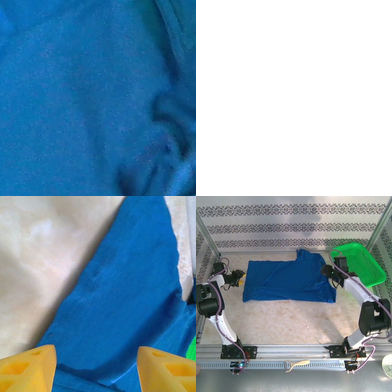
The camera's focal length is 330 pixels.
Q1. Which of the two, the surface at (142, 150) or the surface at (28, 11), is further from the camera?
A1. surface at (28, 11)

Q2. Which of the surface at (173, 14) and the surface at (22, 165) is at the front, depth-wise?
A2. surface at (173, 14)

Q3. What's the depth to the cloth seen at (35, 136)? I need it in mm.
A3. 296

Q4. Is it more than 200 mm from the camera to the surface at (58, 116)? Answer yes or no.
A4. yes

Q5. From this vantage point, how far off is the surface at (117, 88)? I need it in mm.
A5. 265

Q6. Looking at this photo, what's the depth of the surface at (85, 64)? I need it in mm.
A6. 290

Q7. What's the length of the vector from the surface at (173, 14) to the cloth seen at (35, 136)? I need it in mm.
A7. 155

